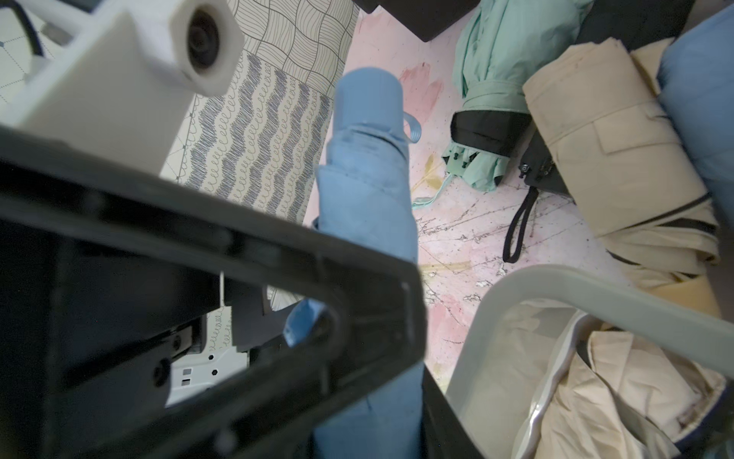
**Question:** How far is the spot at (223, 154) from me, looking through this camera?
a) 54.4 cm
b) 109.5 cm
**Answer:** a) 54.4 cm

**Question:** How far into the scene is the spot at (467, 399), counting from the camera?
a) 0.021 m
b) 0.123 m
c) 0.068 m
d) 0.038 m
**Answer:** b) 0.123 m

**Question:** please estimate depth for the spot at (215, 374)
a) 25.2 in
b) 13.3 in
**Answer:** b) 13.3 in

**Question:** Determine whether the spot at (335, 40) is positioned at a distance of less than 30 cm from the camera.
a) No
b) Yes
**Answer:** a) No

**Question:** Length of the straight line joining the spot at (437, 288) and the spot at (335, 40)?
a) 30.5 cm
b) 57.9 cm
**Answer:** b) 57.9 cm

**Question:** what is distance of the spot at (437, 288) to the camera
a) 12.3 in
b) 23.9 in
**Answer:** a) 12.3 in

